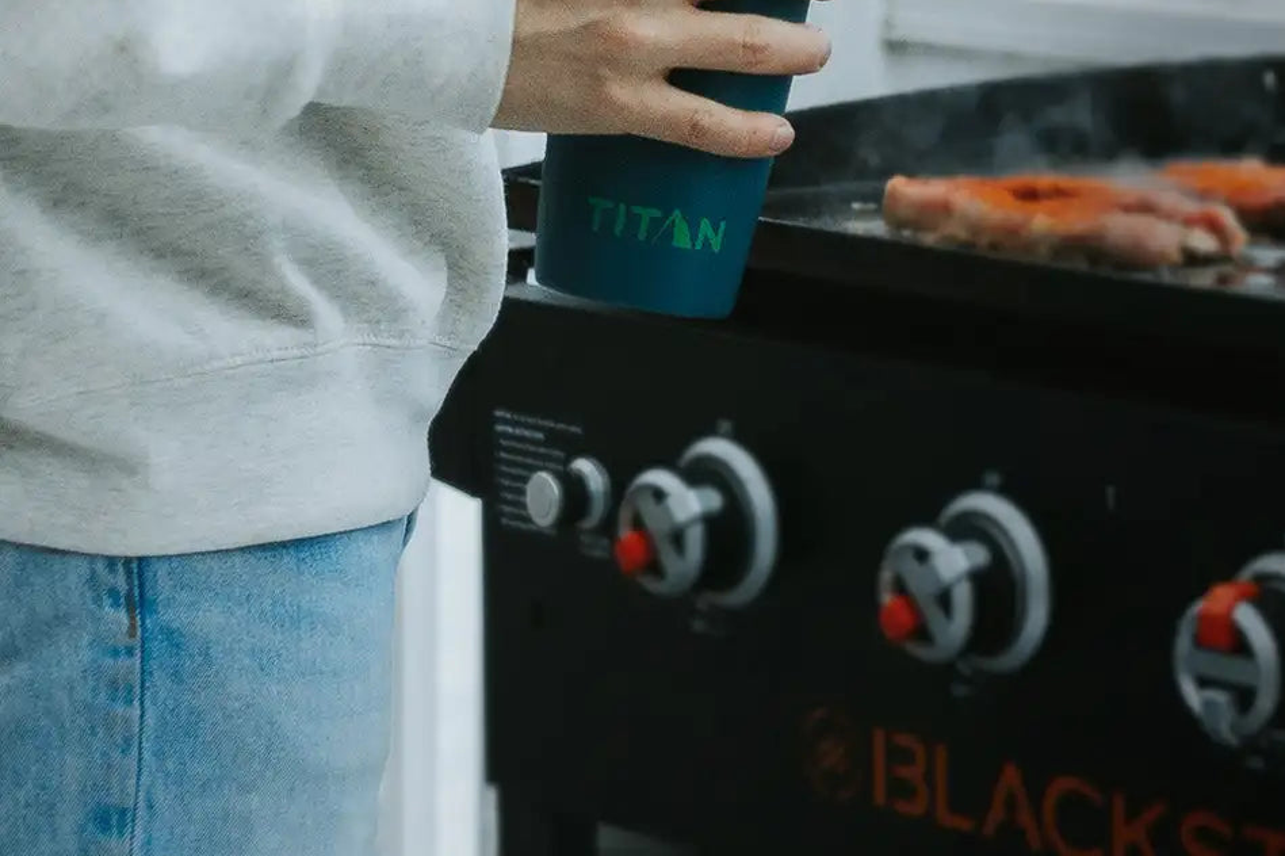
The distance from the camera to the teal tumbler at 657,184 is 129 centimetres.
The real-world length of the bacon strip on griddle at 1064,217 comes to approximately 17 centimetres.
